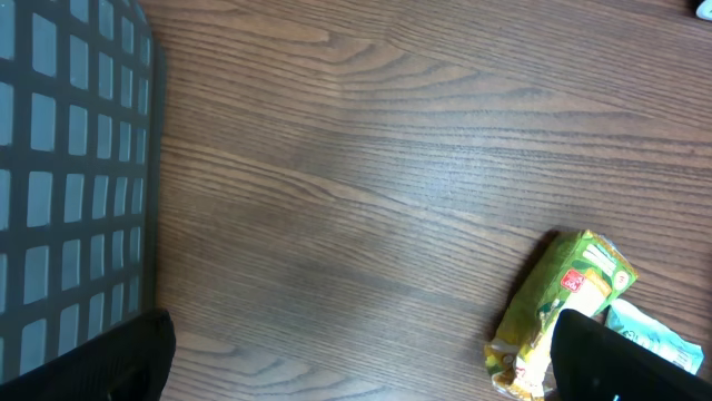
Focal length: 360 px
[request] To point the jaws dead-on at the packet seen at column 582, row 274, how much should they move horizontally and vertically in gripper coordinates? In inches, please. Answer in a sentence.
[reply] Aligning the claw with the packet seen at column 582, row 274 in the end effector's frame takes 6.5 inches right and 3.6 inches down.
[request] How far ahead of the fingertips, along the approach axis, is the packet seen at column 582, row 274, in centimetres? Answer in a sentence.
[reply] To be level with the packet seen at column 582, row 274, the gripper must still advance 14.4 centimetres.
